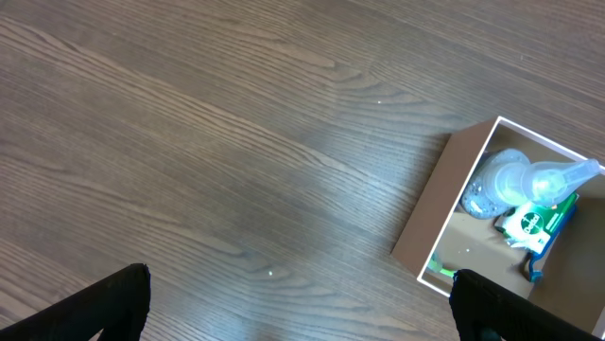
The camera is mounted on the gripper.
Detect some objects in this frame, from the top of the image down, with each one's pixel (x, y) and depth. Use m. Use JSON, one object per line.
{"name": "green and white packet", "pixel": [530, 226], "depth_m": 0.374}
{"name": "brown cardboard box", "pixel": [572, 288], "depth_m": 0.347}

